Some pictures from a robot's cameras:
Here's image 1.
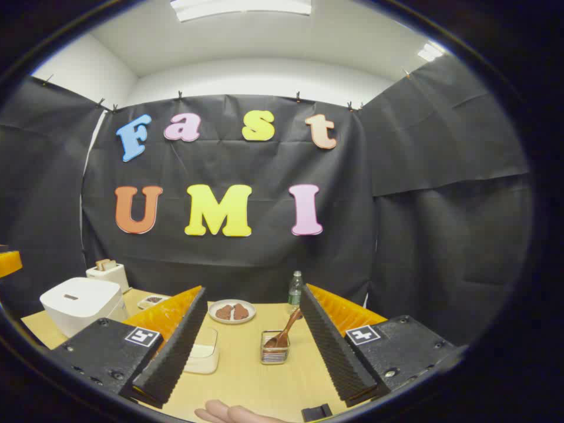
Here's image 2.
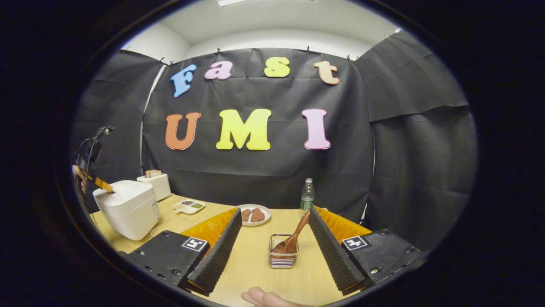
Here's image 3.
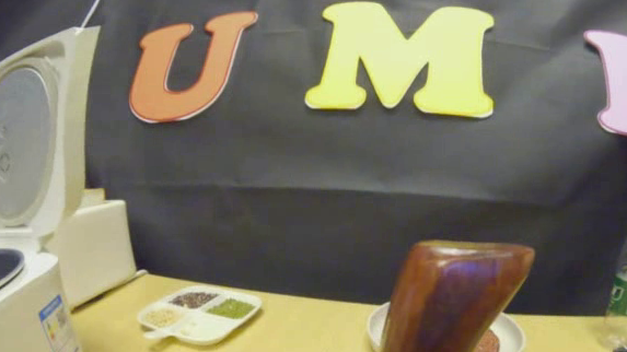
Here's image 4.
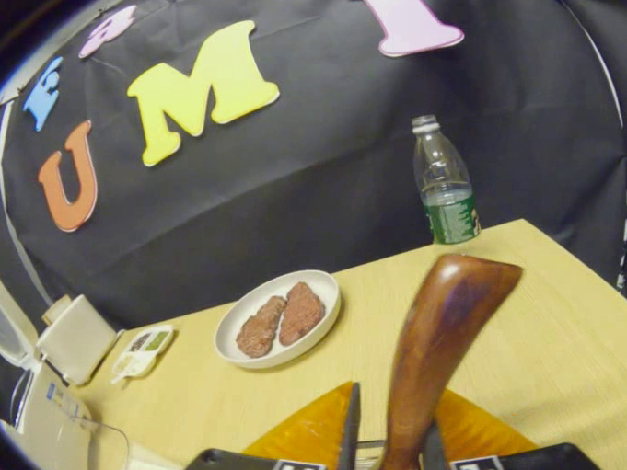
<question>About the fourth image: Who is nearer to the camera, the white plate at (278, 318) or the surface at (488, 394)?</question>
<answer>The surface at (488, 394)</answer>
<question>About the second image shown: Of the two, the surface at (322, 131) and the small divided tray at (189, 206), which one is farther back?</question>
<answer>The surface at (322, 131)</answer>
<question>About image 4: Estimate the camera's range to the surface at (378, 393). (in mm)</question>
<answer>220 millimetres</answer>
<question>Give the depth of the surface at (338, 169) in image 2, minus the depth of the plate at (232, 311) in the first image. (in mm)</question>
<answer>131 millimetres</answer>
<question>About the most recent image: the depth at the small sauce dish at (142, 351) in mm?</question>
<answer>476 millimetres</answer>
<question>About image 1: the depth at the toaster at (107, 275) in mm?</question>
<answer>496 millimetres</answer>
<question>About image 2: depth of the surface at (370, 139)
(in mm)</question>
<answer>787 millimetres</answer>
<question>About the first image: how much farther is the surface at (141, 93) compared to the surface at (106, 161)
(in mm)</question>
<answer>175 millimetres</answer>
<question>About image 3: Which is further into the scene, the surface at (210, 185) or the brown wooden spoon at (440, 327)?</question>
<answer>The surface at (210, 185)</answer>
